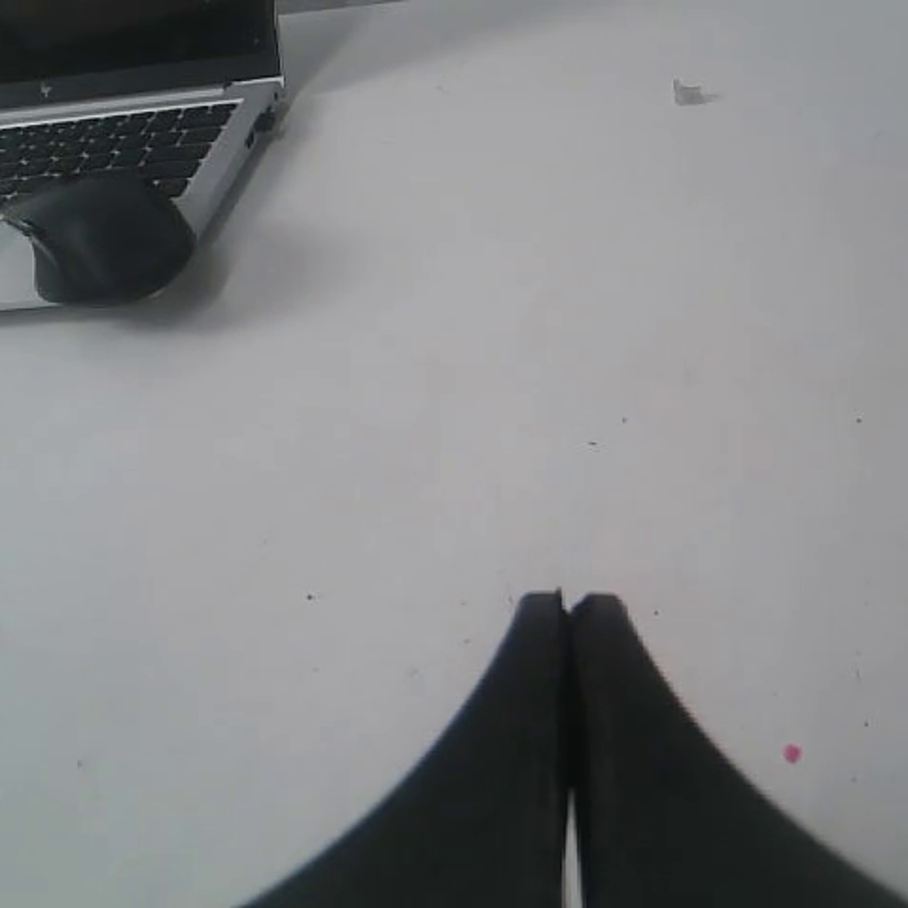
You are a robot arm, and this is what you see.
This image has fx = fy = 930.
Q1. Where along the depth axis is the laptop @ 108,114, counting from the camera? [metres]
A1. about 0.533 m

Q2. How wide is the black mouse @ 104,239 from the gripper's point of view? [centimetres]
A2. about 6.2 cm

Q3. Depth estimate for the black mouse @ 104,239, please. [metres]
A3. about 0.381 m

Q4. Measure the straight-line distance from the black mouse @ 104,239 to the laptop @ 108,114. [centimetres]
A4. about 19.4 cm

